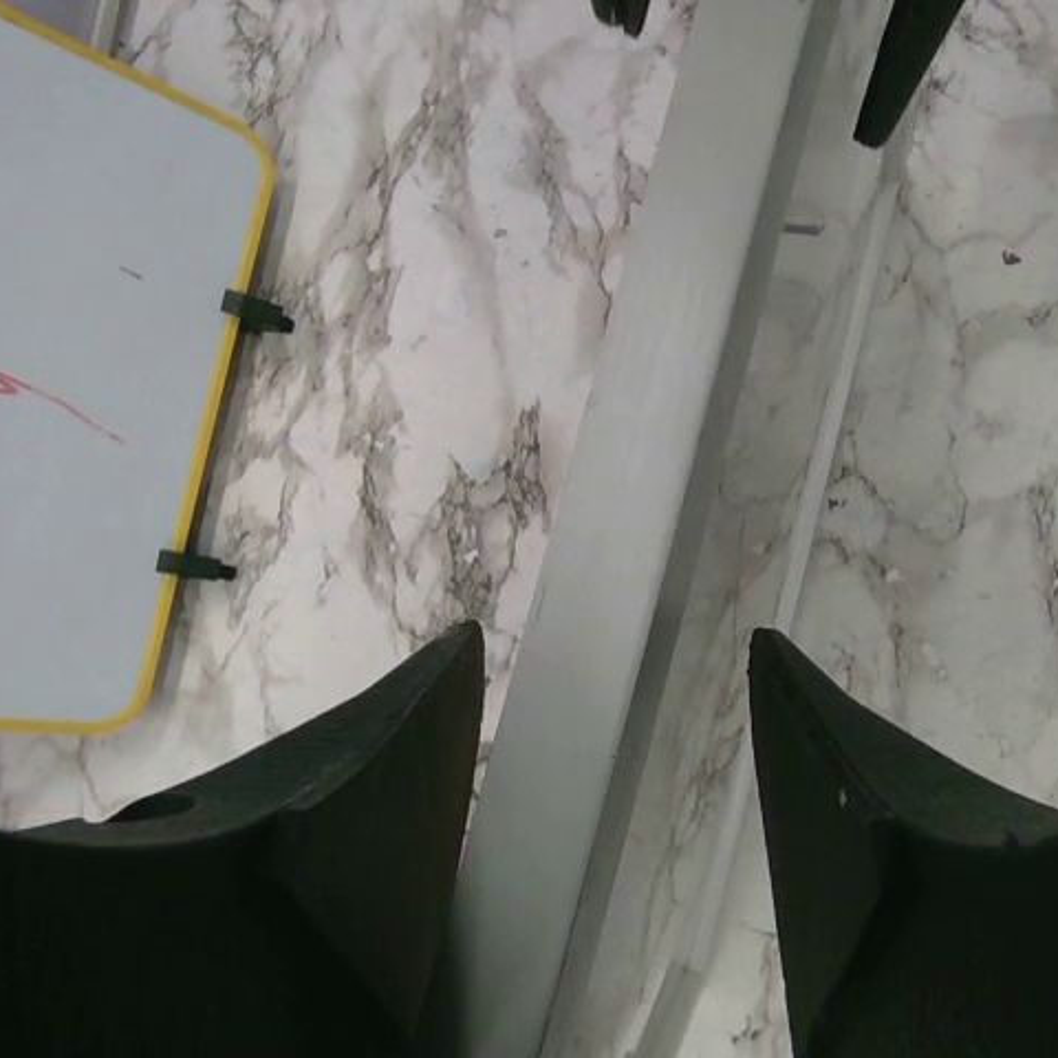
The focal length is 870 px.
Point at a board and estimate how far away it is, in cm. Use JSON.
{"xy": [106, 199], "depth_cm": 44.8}
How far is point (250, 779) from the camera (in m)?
0.083
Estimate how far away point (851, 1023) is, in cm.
7.5
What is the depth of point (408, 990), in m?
0.098
